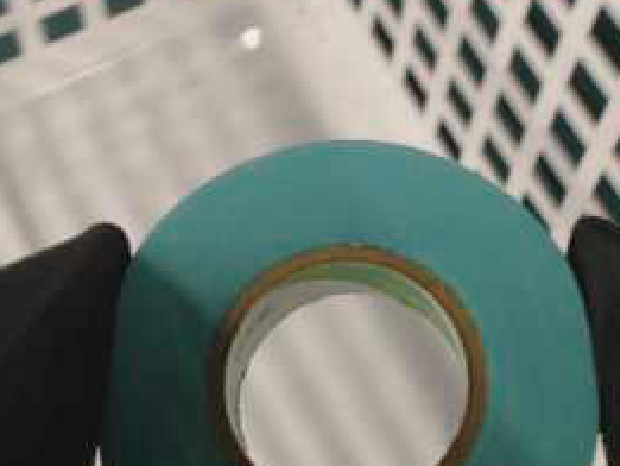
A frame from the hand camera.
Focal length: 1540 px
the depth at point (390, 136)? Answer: 36.4 cm
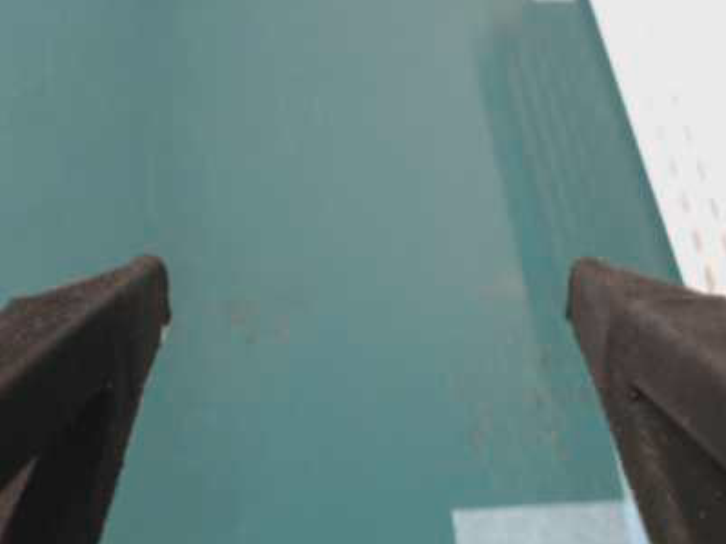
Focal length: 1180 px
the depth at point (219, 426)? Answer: 35.9 cm
